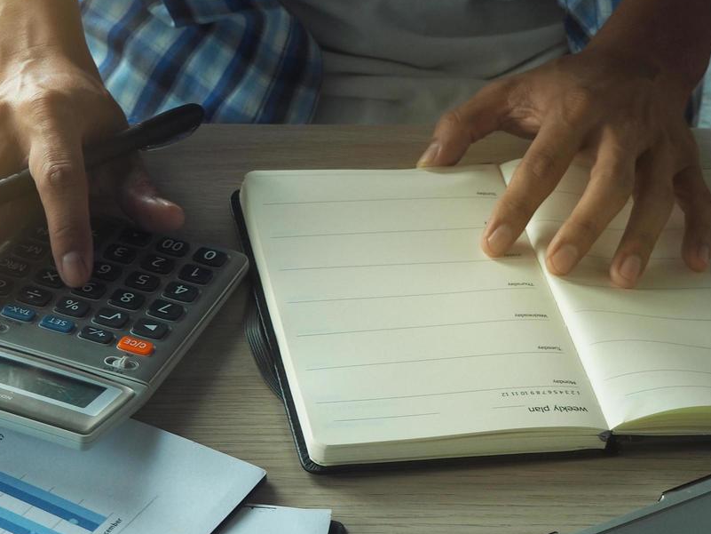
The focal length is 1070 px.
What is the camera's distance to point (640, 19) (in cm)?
82

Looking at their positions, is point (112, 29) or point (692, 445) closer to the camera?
point (692, 445)

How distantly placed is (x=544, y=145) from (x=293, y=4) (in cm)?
35

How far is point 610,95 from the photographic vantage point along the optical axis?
0.75m

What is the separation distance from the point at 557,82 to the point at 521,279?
186 mm

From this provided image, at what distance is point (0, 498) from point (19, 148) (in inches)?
10.5

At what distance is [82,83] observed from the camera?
2.30ft

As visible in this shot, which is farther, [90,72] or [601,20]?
[601,20]

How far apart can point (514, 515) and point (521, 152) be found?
33 cm

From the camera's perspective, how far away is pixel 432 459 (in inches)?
20.8

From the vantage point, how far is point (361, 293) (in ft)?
1.98

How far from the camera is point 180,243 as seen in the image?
627mm

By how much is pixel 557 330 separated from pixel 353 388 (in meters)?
0.13

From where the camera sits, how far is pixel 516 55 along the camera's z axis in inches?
37.8

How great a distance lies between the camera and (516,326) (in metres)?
0.60

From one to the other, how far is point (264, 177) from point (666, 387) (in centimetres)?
28

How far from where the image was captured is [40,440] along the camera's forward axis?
51 centimetres

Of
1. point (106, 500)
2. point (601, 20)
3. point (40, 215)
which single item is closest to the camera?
point (106, 500)

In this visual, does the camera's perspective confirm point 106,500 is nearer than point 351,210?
Yes

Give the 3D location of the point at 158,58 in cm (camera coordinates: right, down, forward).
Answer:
(-17, -18, 93)

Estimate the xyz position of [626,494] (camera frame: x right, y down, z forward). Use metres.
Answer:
(0.13, 0.11, 0.52)

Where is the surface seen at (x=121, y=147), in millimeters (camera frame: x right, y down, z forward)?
(-148, -76, 668)

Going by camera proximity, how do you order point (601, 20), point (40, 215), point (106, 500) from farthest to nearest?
1. point (601, 20)
2. point (40, 215)
3. point (106, 500)
